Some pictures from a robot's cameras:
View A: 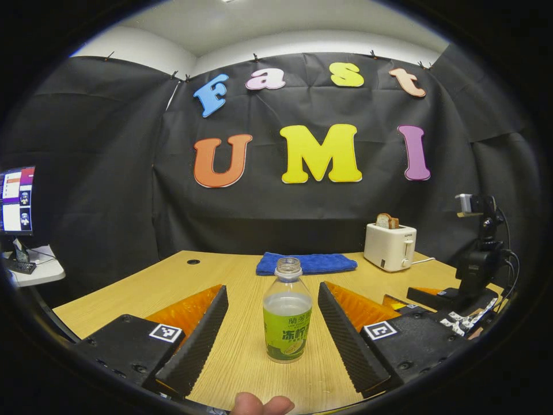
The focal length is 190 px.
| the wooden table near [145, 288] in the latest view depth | 14.4 inches |
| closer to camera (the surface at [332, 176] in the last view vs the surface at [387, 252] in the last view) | the surface at [387, 252] in the last view |
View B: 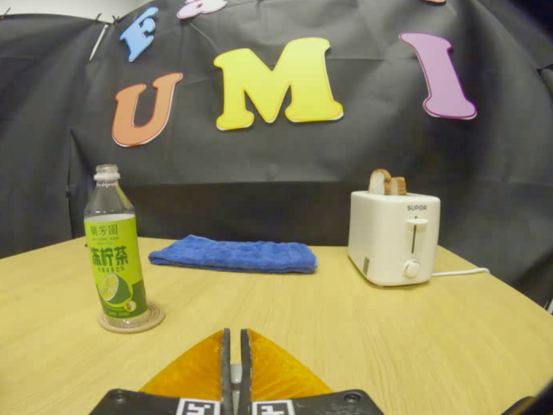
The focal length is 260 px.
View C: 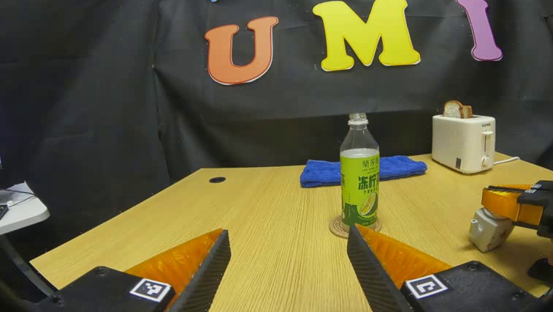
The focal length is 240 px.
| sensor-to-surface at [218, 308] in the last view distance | 8.1 inches |
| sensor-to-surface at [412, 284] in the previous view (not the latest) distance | 14.8 inches |
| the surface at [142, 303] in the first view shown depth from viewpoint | 11.5 inches |
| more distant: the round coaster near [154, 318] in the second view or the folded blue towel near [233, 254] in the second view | the folded blue towel |
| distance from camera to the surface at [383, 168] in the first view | 26.6 inches |
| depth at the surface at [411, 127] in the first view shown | 25.5 inches |
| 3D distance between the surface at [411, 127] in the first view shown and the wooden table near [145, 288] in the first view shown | 50.4 inches |
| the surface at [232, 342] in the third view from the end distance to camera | 8.9 inches |
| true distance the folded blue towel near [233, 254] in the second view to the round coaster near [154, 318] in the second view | 10.2 inches |
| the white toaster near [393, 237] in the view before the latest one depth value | 14.5 inches |
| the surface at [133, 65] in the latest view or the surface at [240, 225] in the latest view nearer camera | the surface at [240, 225] in the latest view |
